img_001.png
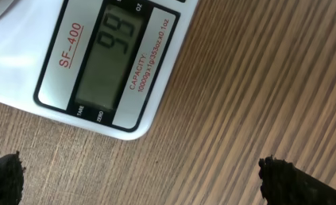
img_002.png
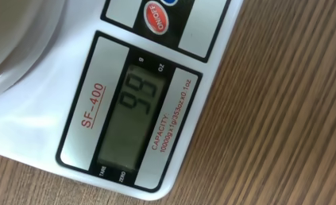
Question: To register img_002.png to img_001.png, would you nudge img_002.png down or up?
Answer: Up

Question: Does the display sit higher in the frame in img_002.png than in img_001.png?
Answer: No

